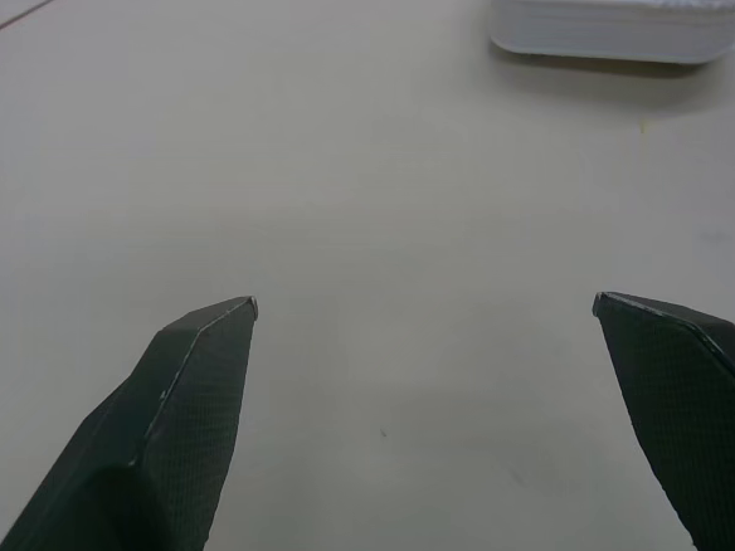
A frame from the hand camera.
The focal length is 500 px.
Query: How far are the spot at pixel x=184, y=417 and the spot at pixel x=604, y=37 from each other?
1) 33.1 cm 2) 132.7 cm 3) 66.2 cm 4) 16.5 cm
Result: 4
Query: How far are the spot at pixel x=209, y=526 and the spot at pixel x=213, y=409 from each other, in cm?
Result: 1.6 cm
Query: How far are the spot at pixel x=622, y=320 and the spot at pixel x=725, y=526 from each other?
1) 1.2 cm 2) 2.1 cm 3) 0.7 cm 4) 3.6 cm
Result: 4
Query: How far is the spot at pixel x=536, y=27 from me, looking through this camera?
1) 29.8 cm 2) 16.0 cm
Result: 2
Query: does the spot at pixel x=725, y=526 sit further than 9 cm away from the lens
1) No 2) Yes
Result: 1
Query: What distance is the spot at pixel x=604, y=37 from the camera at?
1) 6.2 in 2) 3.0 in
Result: 1
